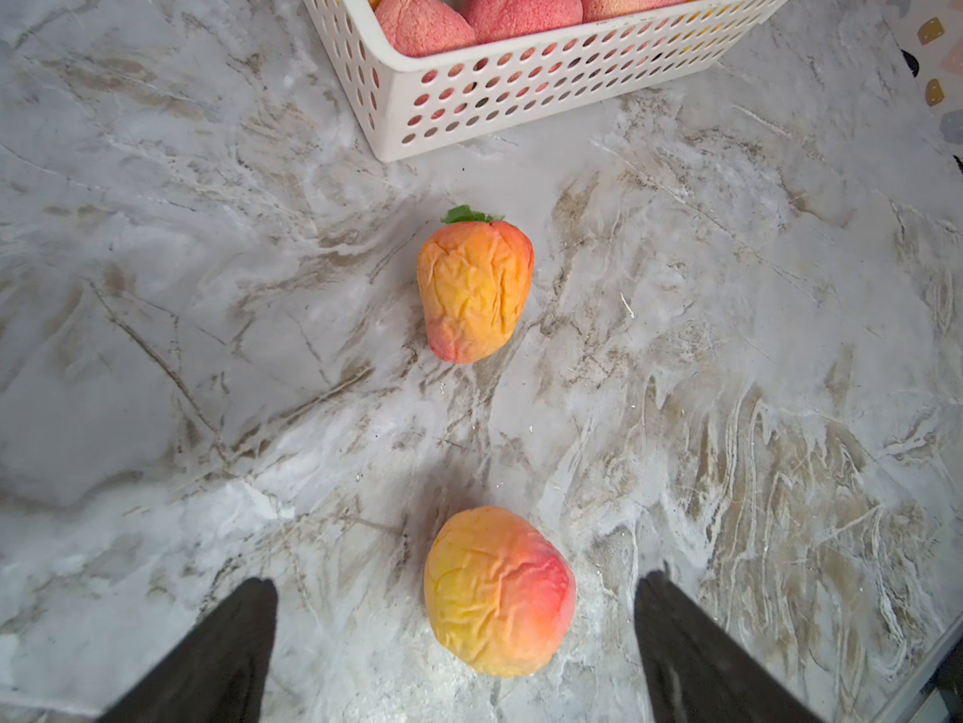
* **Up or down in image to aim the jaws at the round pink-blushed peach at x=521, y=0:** Up.
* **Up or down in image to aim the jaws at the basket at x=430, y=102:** Up.
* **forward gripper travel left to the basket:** 19.0cm.
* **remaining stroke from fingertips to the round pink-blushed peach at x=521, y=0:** 23.0cm.
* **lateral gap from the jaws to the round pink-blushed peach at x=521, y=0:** 3.6cm right.
